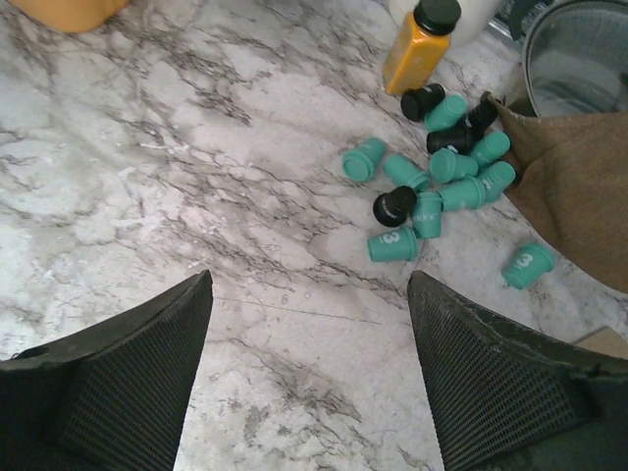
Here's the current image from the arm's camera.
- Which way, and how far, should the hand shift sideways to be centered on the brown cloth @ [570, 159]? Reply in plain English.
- Centering the tool tip on the brown cloth @ [570, 159] calls for a sideways translation of 237 mm to the right.
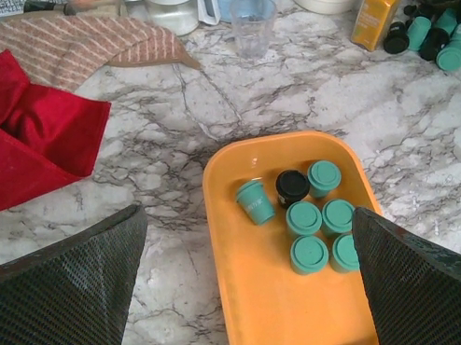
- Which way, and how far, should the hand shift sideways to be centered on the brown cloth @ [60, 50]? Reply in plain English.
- Centering the tool tip on the brown cloth @ [60, 50] calls for a sideways translation of 246 mm to the left.
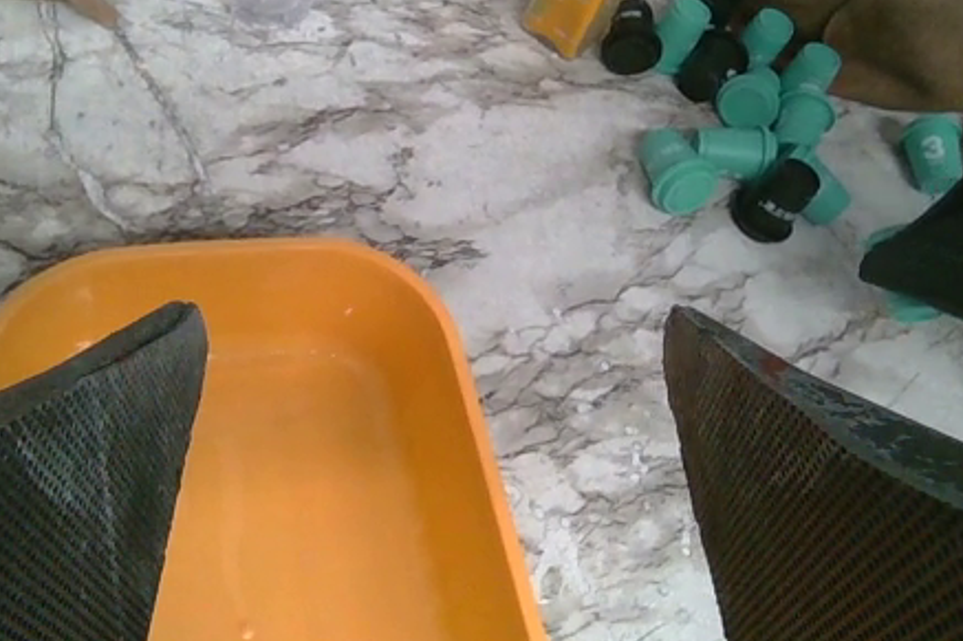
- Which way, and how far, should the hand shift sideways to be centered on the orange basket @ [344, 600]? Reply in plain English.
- Centering the tool tip on the orange basket @ [344, 600] calls for a sideways translation of 28 mm to the left.
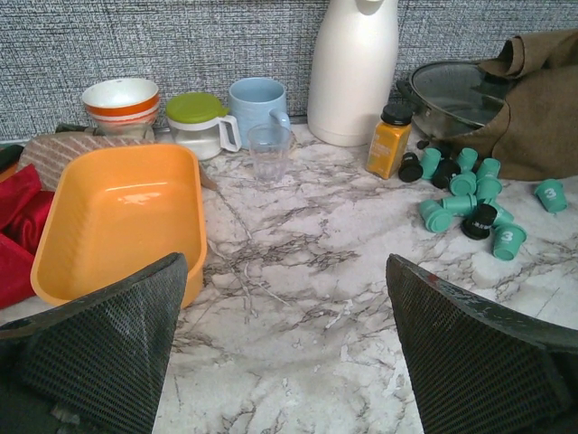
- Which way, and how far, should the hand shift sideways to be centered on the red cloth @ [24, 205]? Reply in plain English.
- Centering the tool tip on the red cloth @ [24, 205] calls for a sideways translation of 319 mm to the left.
